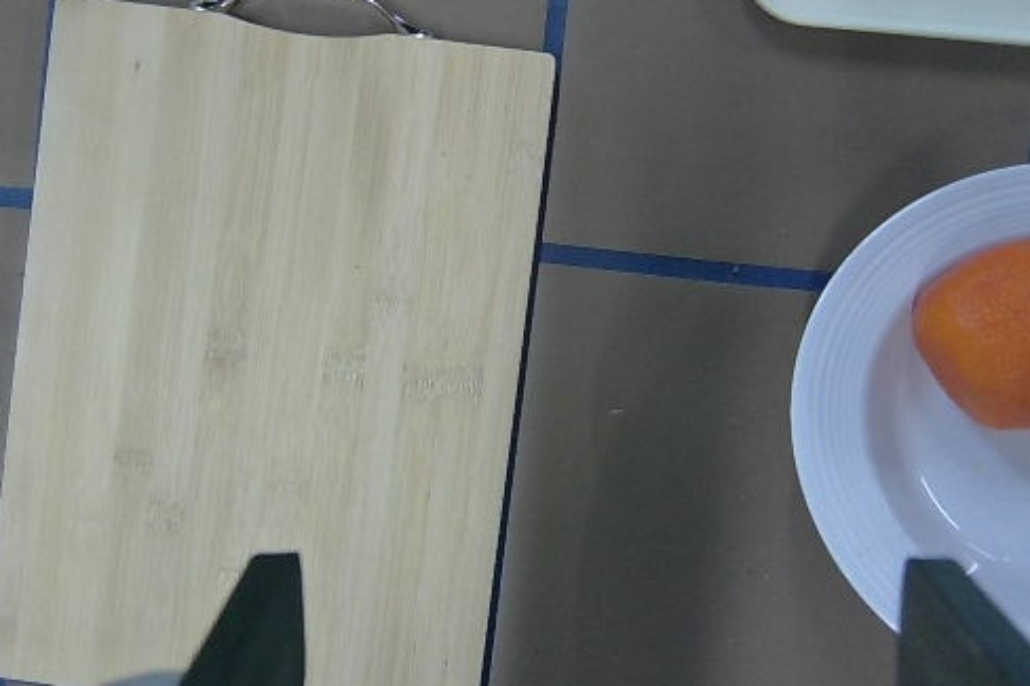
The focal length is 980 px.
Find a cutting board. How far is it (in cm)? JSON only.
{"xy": [283, 235], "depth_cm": 47.0}
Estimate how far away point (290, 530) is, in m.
0.475
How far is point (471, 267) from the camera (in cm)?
46.9
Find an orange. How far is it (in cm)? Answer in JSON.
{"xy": [1020, 330], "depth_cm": 42.1}
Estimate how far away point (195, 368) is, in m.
0.473
